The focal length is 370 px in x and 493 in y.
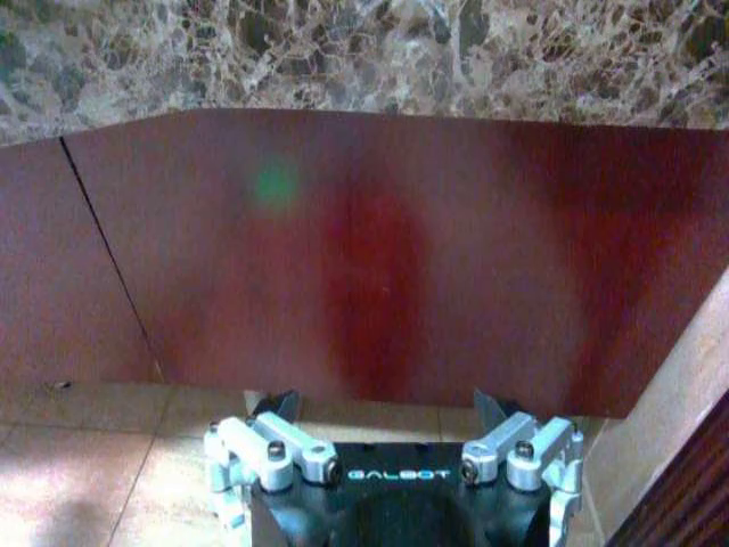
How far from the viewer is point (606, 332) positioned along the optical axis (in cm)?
49.7

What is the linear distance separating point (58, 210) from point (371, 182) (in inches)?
14.81

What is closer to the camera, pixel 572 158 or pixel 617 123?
pixel 617 123

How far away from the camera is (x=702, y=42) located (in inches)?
11.25

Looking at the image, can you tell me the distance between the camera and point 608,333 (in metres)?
0.50

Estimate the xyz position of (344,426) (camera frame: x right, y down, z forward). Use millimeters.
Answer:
(-49, 232, 783)

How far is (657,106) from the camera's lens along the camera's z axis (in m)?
0.31

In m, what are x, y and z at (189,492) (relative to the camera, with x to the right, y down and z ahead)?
(-0.344, 0.308, 0.710)

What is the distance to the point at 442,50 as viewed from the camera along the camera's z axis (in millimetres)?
294

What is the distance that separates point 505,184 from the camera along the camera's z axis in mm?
394

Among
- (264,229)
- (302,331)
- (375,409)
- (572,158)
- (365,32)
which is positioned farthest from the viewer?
(375,409)

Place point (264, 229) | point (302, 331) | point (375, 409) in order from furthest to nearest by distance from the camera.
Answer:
point (375, 409) > point (302, 331) > point (264, 229)

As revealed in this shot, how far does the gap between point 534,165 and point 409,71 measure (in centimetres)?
16.5

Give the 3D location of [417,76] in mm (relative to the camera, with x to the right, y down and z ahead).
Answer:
(41, -126, 305)

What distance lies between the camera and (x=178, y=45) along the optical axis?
293mm

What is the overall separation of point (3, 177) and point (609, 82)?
627 mm

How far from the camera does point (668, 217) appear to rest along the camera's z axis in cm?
40.5

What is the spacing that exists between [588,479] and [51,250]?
3.014 feet

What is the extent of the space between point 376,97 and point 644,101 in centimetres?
22.5

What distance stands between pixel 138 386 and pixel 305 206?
25.88 inches

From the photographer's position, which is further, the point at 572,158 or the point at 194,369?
the point at 194,369

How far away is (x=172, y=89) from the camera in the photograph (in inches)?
12.19

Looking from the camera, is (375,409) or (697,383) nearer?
(697,383)
